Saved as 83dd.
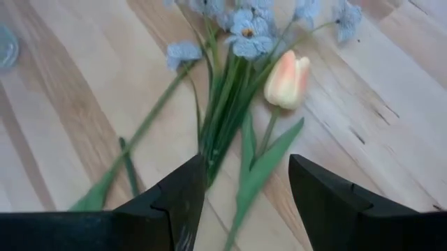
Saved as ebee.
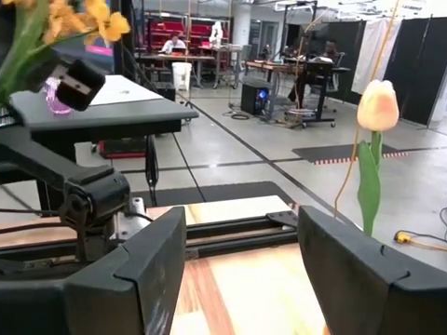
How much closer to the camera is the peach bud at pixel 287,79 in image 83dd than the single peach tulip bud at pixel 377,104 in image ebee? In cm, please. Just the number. 6.9
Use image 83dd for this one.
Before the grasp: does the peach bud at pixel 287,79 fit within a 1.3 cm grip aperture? Nope.
